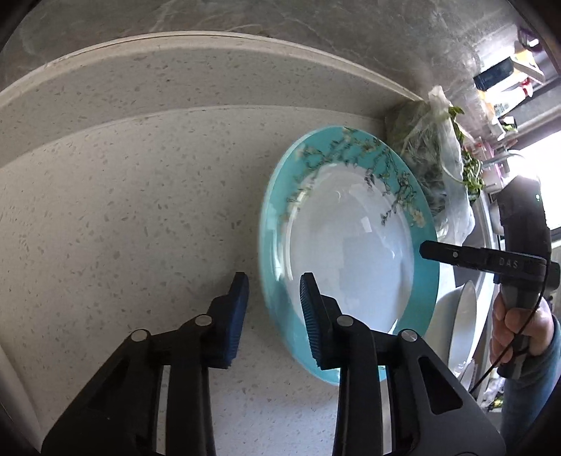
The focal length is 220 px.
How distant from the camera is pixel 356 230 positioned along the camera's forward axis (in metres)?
0.18

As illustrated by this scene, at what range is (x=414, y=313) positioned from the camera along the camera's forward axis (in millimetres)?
171

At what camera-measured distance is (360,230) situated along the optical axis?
0.604ft

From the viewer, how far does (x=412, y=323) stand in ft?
0.55

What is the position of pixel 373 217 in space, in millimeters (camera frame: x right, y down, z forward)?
(92, -9, 196)

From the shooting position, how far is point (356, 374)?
0.05 meters

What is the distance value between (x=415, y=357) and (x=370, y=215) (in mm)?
159

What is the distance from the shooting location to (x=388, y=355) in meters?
0.06

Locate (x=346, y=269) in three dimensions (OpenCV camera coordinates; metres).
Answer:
(0.056, 0.034, 0.167)

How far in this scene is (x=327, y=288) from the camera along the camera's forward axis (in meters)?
0.15

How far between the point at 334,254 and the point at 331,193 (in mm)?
50

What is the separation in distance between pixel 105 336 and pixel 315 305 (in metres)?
0.12

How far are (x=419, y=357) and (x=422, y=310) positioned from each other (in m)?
0.16

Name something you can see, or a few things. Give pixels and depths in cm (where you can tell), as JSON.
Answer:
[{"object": "raised backsplash ledge", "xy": [175, 70]}, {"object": "speckled counter", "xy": [123, 210]}, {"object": "teal-rimmed plate", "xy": [351, 253], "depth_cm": 17.3}]

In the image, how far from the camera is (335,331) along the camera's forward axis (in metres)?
0.07
